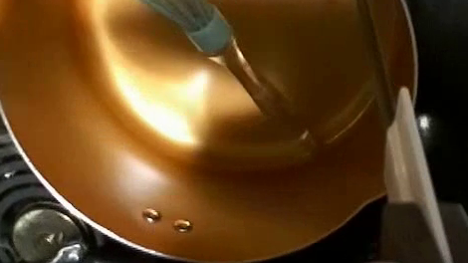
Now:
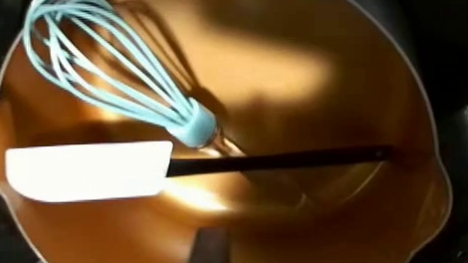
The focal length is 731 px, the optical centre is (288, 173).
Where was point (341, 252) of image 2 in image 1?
[285, 201]
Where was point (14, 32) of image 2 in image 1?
out of view
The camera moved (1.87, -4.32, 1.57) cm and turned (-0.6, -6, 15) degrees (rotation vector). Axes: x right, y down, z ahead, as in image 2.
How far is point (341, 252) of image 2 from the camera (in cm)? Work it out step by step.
Match in image 1: (285, 201)
Lens distortion: small
Without the rotation = (285, 201) rotated by (0.6, 6, -15) degrees = (367, 183)
Disparity in y = 183 - 252 = -69 px
Pixels from centre = 183 - 173 = 10 px
Depth = (focal length * move down - pixels from centre * move ahead) / disparity = (731 * (-4.32) - 10 * 1.57) / (-69) = (-3157.92 - 15.7) / (-69) = -3173.62 / (-69) = 46.0 cm
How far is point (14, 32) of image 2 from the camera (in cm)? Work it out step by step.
Match in image 1: out of view, so can't triangulate
Depth: about 48.6 cm
